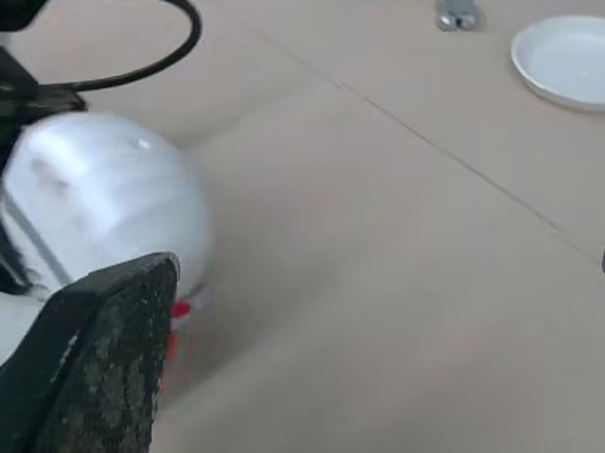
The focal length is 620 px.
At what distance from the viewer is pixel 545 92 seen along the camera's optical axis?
0.41 m

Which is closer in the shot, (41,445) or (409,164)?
(41,445)

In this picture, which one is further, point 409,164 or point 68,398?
point 409,164

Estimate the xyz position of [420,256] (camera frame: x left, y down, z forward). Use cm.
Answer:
(-6.2, 1.5, 32.4)

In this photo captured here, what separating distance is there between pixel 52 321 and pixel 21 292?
114mm

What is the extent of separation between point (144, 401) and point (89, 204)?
0.09 metres

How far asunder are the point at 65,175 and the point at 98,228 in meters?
0.02

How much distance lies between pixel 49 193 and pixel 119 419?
0.11 meters

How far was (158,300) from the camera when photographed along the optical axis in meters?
0.09

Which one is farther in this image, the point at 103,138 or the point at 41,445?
the point at 103,138

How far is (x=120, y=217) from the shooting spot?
0.528 feet

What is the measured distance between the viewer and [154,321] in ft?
0.30

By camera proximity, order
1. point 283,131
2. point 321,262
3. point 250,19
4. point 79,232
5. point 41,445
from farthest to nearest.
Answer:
point 250,19
point 283,131
point 321,262
point 79,232
point 41,445

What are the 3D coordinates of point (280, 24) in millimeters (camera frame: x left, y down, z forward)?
(18, -166, 508)

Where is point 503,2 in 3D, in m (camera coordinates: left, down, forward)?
(-0.166, -0.187, 0.500)

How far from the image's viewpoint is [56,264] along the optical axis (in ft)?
0.55

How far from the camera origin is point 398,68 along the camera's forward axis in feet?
1.48

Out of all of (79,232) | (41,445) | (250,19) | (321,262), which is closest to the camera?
(41,445)

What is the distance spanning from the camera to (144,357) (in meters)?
0.09

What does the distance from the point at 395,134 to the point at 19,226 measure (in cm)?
27.2

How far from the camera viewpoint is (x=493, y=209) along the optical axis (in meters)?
0.34

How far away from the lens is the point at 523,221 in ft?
1.10

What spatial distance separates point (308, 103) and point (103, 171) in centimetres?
27.9
